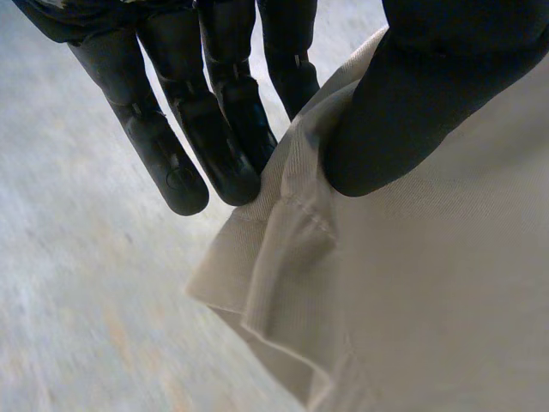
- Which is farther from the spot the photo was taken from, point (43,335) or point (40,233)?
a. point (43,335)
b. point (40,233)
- b.
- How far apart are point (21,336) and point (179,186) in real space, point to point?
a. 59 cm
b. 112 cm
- a.
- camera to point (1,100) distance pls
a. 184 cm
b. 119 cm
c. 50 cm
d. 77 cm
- d.
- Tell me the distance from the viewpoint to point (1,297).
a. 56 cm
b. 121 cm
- a.
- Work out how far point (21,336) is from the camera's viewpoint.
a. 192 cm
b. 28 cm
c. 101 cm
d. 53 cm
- d.
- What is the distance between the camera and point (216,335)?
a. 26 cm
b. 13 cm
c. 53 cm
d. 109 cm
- c.
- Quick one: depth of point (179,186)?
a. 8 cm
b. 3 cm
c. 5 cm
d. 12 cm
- d.
